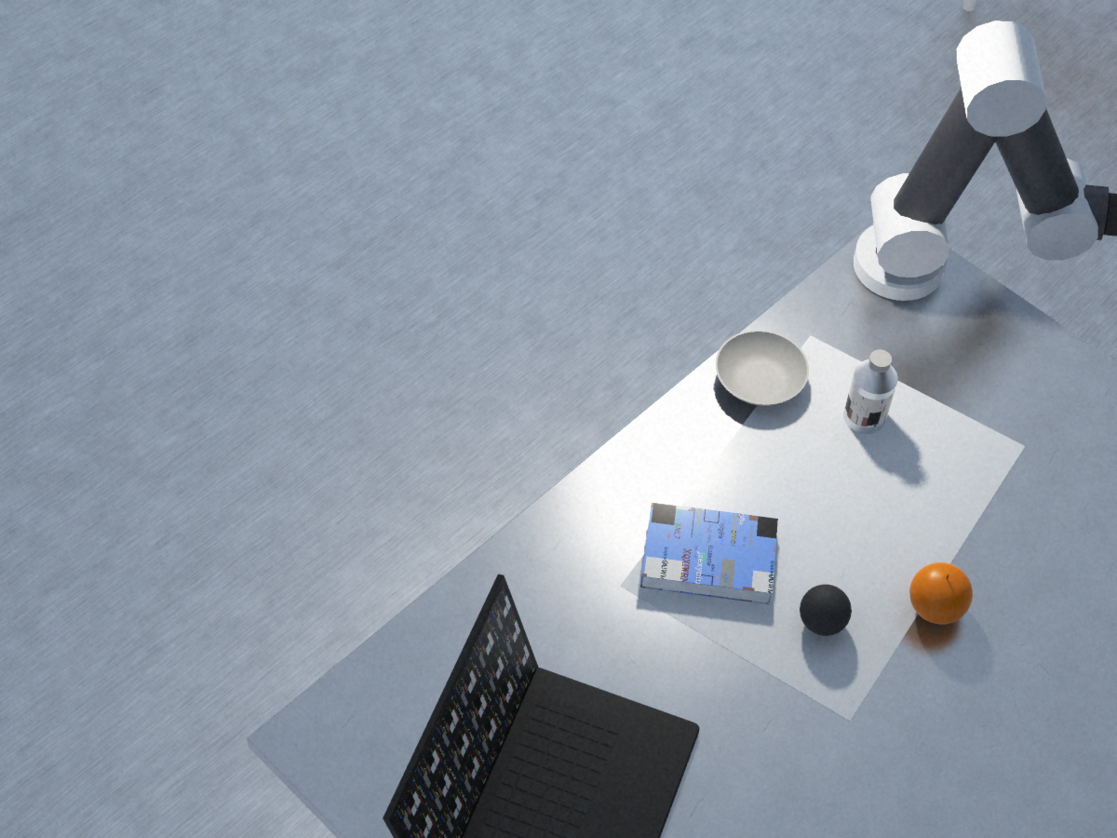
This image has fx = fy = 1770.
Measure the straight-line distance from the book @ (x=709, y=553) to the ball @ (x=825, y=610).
About 0.18 m

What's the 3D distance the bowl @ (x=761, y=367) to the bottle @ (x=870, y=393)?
About 0.20 m

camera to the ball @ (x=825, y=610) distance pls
About 2.28 m

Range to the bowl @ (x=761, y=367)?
About 2.58 m

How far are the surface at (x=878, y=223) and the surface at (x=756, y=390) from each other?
About 0.31 m

